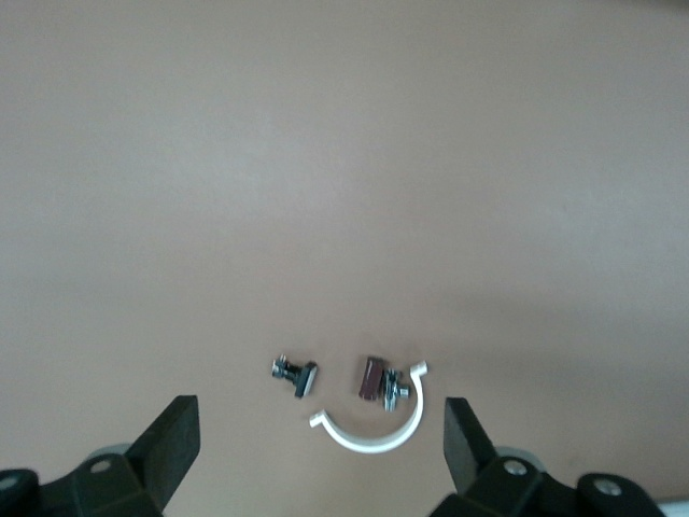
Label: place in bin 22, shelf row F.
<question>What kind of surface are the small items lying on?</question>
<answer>They are lying on a plain, smooth, beige-grey surface.</answer>
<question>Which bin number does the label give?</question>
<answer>Bin 22</answer>
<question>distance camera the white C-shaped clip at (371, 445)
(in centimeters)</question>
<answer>approx. 64.1 centimeters</answer>
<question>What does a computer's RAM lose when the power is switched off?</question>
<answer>The data stored in it</answer>
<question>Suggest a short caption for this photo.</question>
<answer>Small hardware pieces between gripper fingers</answer>
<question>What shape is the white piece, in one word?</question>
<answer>Curved</answer>
